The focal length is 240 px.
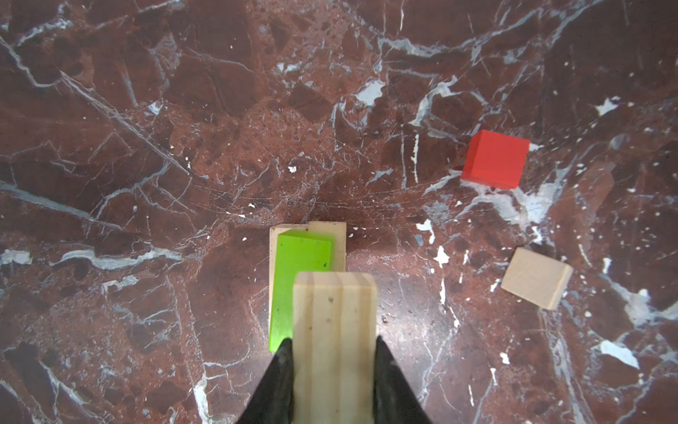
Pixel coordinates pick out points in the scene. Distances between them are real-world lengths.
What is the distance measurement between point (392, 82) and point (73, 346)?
34.2 centimetres

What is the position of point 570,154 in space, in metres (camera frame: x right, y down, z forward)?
(0.165, -0.038, 0.164)

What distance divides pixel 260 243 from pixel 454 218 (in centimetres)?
14.8

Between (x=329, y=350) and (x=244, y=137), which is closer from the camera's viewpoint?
(x=329, y=350)

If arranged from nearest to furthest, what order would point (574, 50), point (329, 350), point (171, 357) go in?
point (329, 350) → point (574, 50) → point (171, 357)

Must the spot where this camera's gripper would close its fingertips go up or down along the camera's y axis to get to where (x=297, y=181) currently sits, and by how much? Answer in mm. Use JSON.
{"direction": "up", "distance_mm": 74}

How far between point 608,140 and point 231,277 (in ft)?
0.94

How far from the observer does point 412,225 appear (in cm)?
17.7

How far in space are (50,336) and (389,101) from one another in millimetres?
350

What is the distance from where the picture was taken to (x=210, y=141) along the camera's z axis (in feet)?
0.63

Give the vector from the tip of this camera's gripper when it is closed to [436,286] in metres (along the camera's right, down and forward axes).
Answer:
(0.079, 0.000, 0.082)

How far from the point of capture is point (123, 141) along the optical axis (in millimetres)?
199

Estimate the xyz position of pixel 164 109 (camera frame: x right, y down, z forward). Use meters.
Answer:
(-0.135, -0.080, 0.194)

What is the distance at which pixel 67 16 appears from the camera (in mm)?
200

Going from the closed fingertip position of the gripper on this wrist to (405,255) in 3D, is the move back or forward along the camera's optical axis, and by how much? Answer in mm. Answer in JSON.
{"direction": "forward", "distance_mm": 84}

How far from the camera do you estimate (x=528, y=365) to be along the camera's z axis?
17.2cm

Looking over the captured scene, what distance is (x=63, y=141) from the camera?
0.675 ft

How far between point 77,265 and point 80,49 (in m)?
0.17

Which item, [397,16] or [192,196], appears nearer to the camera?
[397,16]

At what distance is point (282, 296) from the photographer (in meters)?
0.13

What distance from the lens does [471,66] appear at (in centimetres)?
16.8

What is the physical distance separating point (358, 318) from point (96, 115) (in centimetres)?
26.4

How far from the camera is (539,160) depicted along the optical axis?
0.17 meters

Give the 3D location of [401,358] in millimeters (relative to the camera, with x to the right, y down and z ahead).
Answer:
(54, 103, 181)

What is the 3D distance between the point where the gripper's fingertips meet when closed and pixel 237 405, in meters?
0.16

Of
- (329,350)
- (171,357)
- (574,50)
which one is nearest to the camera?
(329,350)

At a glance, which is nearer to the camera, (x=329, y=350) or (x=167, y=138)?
(x=329, y=350)
